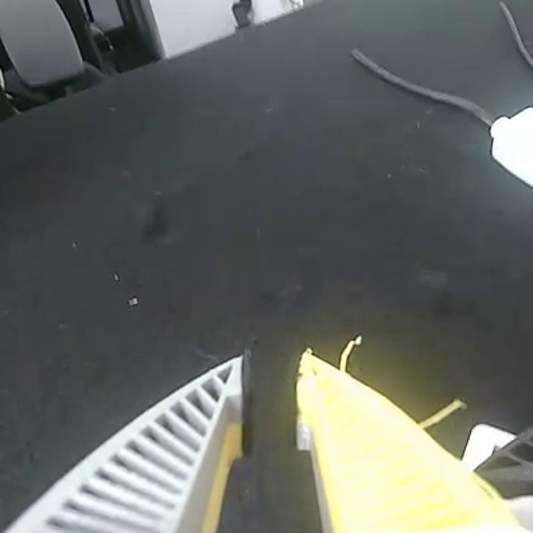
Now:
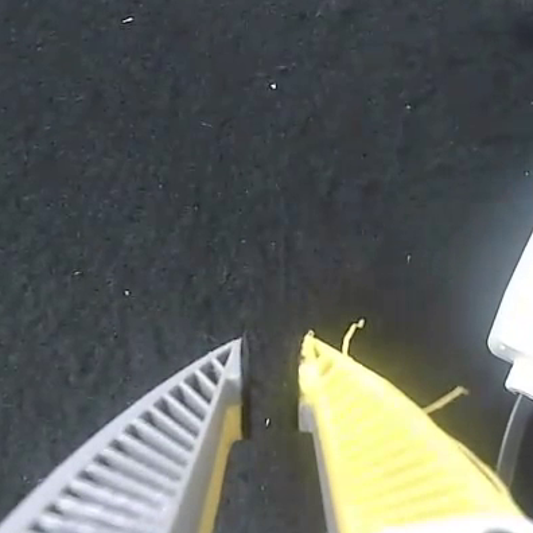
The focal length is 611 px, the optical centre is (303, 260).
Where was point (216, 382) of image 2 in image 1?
on the gripper
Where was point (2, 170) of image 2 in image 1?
[9, 413]
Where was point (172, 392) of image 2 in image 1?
on the gripper
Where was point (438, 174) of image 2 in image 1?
hidden
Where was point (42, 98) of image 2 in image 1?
[48, 347]
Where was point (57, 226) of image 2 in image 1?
[55, 464]
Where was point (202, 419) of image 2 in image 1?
on the gripper
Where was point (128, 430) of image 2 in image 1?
on the gripper
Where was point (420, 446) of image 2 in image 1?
on the gripper
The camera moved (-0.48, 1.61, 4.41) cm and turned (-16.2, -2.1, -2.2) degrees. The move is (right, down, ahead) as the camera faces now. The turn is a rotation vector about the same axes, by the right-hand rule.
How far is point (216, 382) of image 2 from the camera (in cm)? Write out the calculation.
Same point in image 1: it moves with the camera, so can't triangulate
Depth by eye ≈ 11.8 cm
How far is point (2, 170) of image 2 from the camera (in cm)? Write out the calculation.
Same point in image 1: (9, 413)
Lens distortion: small
Corrected for the turn = (9, 413) rotated by (16.2, 2.1, 2.2) degrees = (41, 226)
Shift in y = 226 - 170 = 56 px
Pixels from centre = 226 - 260 = -34 px
Depth = (focal length × move down - pixels from centre × move ahead) / shift = (611 × 1.61 - (-34) × 4.41) / 56 = (983.71 - (-149.94)) / 56 = 1133.65 / 56 = 20.2 cm
